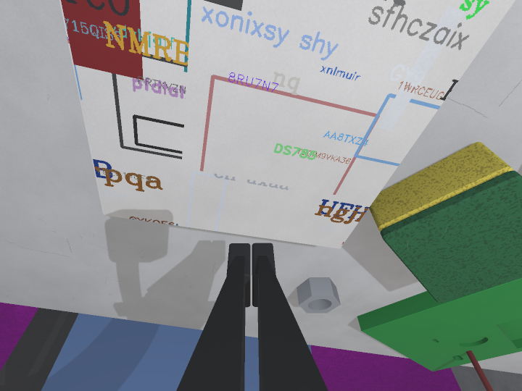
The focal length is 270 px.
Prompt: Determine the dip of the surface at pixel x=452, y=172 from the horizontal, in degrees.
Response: 90

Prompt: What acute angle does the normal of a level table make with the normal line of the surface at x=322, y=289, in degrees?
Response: 90

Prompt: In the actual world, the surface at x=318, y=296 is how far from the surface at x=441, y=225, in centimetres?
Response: 11.7

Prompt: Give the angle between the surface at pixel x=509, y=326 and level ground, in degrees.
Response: 0

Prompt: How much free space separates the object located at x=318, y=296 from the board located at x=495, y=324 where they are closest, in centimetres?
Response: 6.3

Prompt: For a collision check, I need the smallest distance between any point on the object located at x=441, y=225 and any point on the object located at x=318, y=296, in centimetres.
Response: 6.6

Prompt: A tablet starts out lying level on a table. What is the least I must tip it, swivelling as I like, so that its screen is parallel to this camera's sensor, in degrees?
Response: 42

